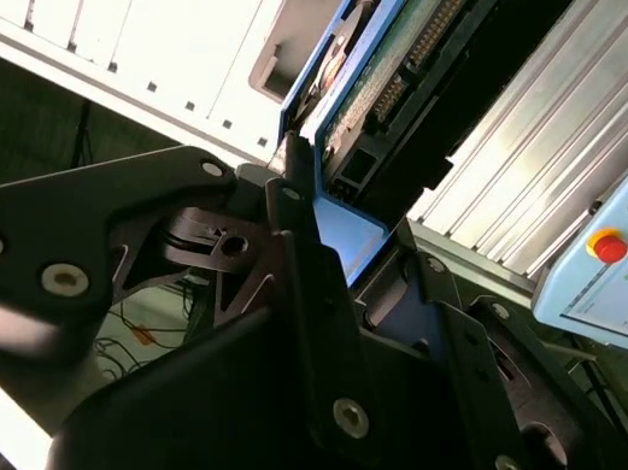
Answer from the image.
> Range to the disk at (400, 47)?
Roughly 12.2 cm.
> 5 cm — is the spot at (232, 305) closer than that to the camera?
No.
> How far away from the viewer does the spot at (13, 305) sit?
Roughly 6.1 cm.
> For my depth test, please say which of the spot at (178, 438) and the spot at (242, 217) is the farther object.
The spot at (242, 217).
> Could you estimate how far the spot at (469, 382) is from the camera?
Roughly 8.6 cm.
